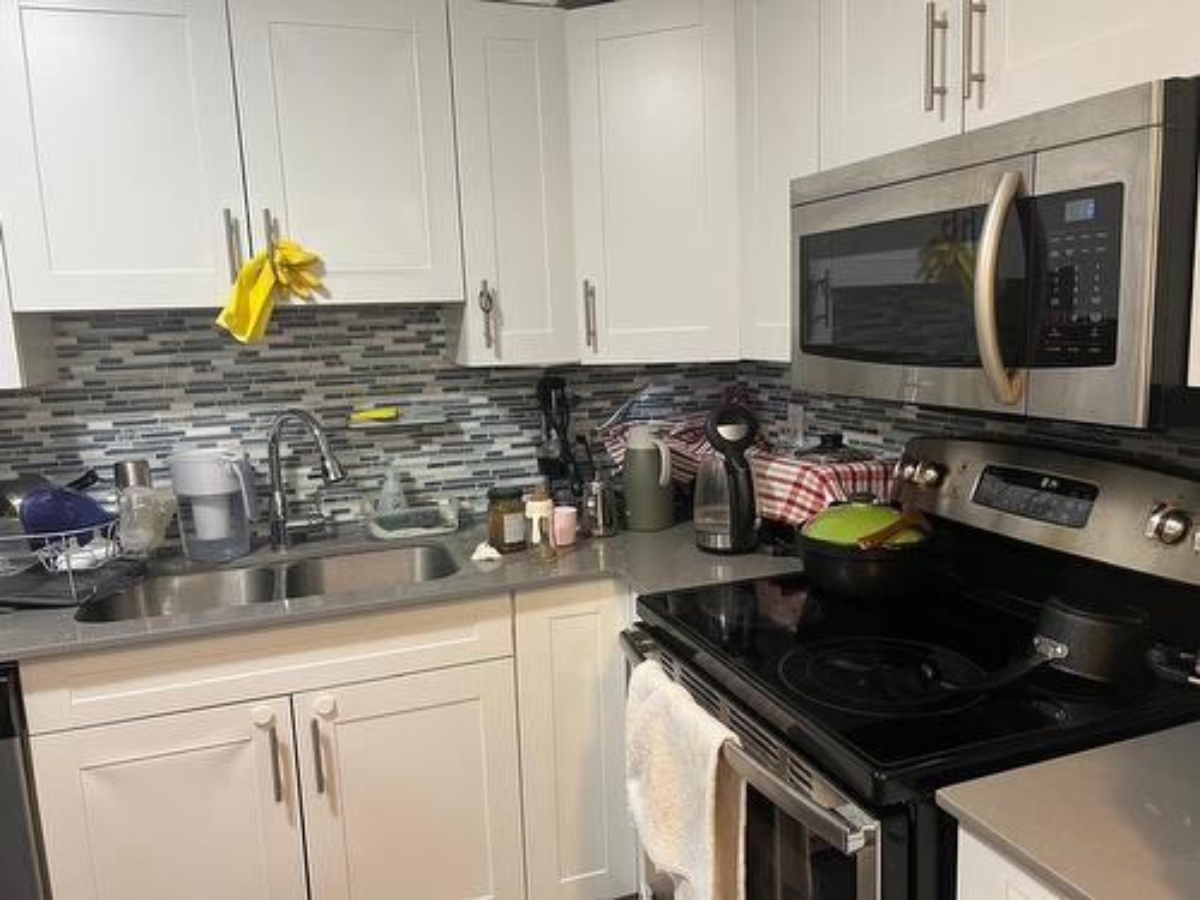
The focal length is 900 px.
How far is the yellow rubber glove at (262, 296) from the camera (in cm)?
183.0
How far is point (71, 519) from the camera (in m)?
1.84
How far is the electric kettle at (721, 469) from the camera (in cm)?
190.7
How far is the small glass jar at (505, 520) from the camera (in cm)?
199.9
